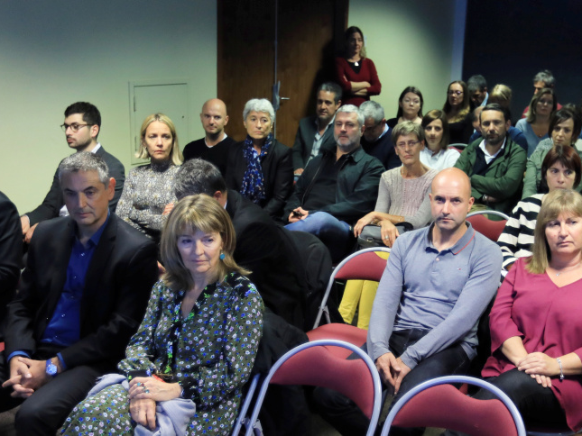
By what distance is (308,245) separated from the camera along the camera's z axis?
3359mm

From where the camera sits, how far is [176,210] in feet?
8.25

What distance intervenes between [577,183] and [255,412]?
2.37 metres

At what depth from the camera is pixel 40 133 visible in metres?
5.32

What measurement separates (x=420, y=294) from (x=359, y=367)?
0.70 m

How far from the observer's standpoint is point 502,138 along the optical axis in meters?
4.83

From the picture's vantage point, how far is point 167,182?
4219mm

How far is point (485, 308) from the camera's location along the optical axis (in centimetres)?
289

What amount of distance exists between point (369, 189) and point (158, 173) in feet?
4.29

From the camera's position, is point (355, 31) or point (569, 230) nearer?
point (569, 230)

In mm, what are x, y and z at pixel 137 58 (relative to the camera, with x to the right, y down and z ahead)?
(-1221, -1276, 5894)

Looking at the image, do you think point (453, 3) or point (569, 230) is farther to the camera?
point (453, 3)

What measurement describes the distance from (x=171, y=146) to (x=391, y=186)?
4.39 feet

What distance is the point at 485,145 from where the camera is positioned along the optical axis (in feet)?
16.1

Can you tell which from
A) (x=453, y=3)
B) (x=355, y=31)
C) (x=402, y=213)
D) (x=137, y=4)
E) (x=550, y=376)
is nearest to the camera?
(x=550, y=376)

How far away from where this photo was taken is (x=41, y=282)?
9.39 ft

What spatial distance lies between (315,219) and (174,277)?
6.08ft

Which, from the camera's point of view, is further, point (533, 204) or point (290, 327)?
point (533, 204)

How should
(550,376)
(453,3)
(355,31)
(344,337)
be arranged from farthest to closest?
(453,3) → (355,31) → (344,337) → (550,376)

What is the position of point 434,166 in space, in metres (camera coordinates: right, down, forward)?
(1.00, -0.36, 5.05)

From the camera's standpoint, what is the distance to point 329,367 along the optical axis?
94.2 inches

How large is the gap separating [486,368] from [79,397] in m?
1.50

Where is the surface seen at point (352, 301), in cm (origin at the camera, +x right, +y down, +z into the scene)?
(33, 45, 394)
